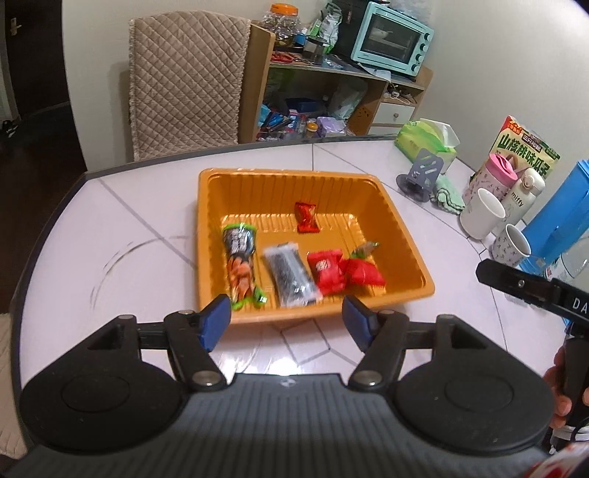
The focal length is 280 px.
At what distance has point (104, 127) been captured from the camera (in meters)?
1.01

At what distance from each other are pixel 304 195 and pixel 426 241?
246mm

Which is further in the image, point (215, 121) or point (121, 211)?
point (215, 121)

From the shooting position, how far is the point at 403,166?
0.61 m

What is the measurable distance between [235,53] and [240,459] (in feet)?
3.53

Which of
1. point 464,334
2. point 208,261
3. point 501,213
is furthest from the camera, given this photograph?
point 501,213

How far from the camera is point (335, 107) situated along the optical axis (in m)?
1.27

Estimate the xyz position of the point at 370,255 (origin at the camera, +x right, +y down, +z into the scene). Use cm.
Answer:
(12.7, 3.5, 40.6)

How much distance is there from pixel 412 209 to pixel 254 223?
321mm

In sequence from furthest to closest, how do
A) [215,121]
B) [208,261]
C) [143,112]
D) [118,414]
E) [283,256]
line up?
[215,121]
[143,112]
[283,256]
[208,261]
[118,414]

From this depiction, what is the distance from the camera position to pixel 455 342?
0.257 ft

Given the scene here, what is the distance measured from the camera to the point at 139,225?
351mm

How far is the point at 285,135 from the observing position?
1.10 meters

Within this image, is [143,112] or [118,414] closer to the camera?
[118,414]

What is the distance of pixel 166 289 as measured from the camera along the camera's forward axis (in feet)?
1.00

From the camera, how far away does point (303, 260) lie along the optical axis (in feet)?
1.23

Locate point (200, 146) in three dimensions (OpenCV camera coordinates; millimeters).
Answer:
(-360, -355, 1048)

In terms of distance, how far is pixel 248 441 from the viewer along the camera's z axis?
1.59 inches

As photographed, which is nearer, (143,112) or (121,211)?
(121,211)

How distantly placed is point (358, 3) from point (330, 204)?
99.3 cm

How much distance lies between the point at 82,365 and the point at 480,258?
61.7 centimetres

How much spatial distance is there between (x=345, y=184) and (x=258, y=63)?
67.1 cm

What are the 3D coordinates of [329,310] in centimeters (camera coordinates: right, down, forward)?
(4.1, 7.7, 25.9)
